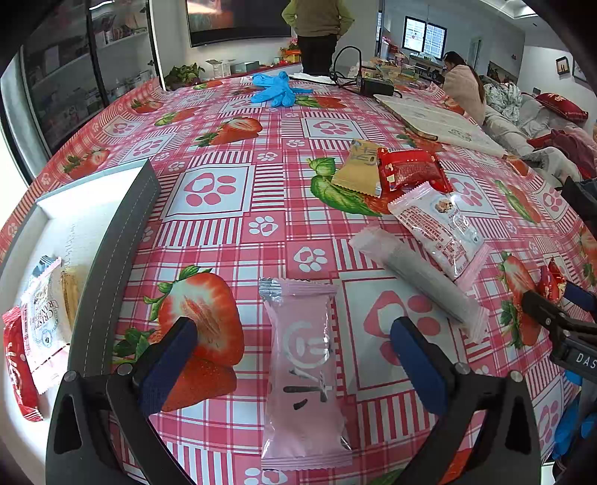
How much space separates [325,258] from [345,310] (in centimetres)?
3.5

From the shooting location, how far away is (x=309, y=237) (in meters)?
0.15

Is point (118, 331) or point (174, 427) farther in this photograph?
point (118, 331)

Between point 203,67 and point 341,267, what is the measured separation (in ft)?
7.63

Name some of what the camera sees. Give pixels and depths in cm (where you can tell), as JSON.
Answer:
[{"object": "gold packet", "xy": [360, 168], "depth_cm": 17.1}, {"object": "red packet", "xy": [16, 366]}, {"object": "grey stick packet", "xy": [421, 278], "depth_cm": 11.9}, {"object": "white cranberry packet", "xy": [43, 317]}, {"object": "pink snack packet", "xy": [304, 369]}]

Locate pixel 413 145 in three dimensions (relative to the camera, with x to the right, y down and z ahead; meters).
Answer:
(0.152, -0.138, 0.237)

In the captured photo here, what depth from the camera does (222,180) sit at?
185 mm

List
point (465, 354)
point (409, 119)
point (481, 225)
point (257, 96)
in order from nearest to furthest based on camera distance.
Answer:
point (465, 354) → point (481, 225) → point (409, 119) → point (257, 96)

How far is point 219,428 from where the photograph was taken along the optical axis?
8.1cm

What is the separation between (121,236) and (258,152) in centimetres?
15.2

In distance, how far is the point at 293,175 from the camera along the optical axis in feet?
0.61

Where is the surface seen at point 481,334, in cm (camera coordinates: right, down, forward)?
(12.0, 5.0, 10.3)

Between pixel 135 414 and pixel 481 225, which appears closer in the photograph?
pixel 135 414

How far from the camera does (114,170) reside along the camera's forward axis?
0.497 feet

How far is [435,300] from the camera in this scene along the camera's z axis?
116 millimetres

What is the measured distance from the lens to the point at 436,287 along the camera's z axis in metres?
0.12

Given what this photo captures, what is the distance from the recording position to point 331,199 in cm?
16.9

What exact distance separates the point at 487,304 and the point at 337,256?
11.6 cm
